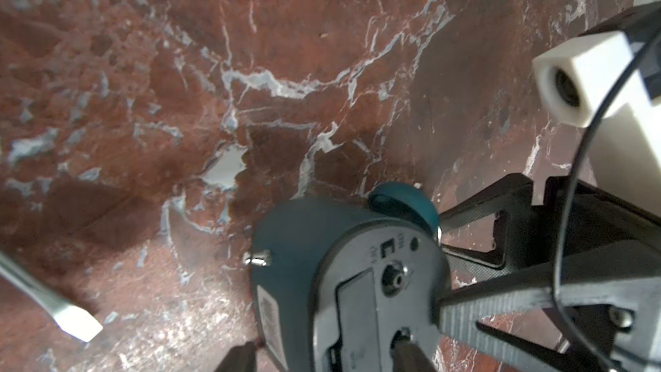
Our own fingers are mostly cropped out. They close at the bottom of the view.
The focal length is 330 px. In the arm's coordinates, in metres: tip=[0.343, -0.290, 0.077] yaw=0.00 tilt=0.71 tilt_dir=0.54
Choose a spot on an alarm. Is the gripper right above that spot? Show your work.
Alarm: at (294, 250)
Spot straight below the gripper: (283, 323)
Error right in the picture ≈ 0.009 m
Error up in the picture ≈ 0.021 m
Picture right, in the arm's axes = (cos(yaw), sin(yaw)) = (cos(0.00), sin(0.00)) = (1.000, 0.000)
Picture up, in the arm's axes = (-sin(yaw), cos(yaw)) = (0.000, 1.000)
Move = error right × picture right + error up × picture up = 0.009 × (1.000, 0.000) + 0.021 × (0.000, 1.000) = (0.009, 0.021) m
Target = tip + move = (0.343, -0.290) + (0.009, 0.021) = (0.352, -0.269) m
Length of the move = √(0.009² + 0.021²) = 0.023 m
Lined up (within 0.02 m)? 0.023 ≥ 0.02, so no
